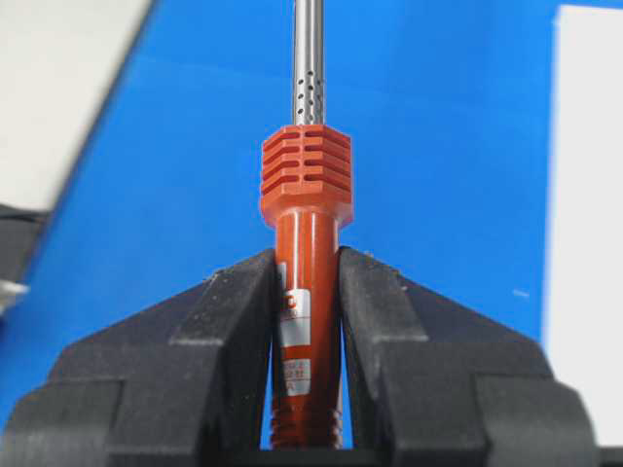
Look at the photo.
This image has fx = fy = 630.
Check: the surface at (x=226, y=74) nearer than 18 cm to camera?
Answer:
No
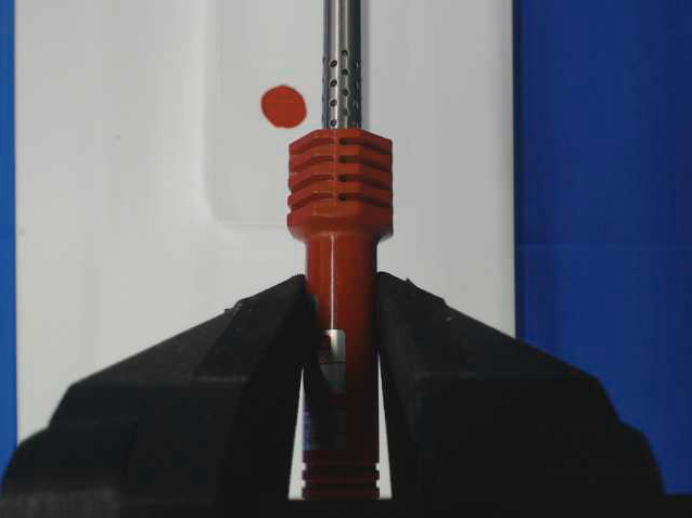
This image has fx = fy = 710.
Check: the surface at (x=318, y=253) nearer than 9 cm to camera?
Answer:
No
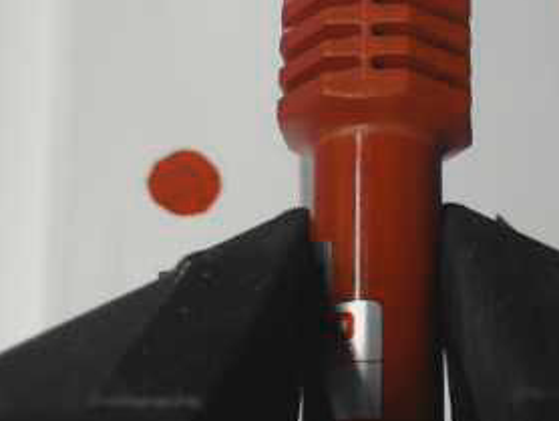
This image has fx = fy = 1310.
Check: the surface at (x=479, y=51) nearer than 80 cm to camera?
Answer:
Yes
